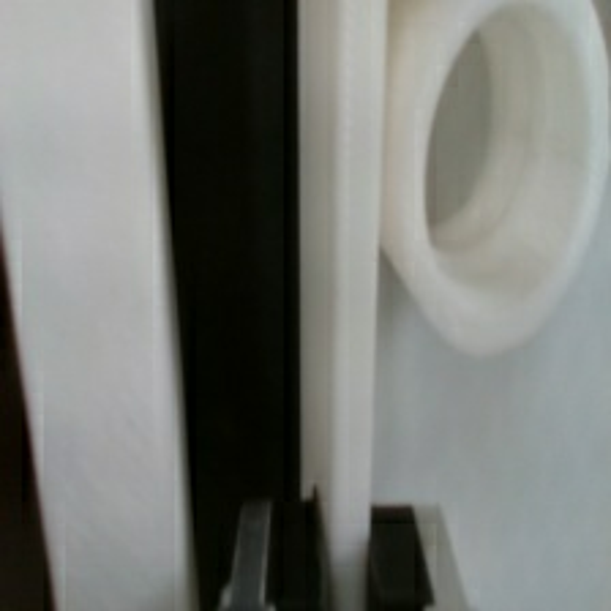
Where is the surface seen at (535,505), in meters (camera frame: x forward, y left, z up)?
(0.148, -0.078, -0.040)

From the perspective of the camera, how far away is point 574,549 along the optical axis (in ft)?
0.504

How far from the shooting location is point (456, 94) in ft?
0.396

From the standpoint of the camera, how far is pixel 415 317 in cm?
13.0

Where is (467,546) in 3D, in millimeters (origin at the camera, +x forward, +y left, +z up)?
(145, -53, -47)

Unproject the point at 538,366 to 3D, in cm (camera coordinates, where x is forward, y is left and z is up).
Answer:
(14.0, -7.4, -1.2)

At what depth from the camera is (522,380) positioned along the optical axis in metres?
0.140

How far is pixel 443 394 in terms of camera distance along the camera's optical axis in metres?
0.135

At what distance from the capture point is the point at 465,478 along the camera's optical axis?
0.141 m

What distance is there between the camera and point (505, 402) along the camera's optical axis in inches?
5.51

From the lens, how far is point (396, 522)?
0.099m

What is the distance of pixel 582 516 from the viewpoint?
0.153m
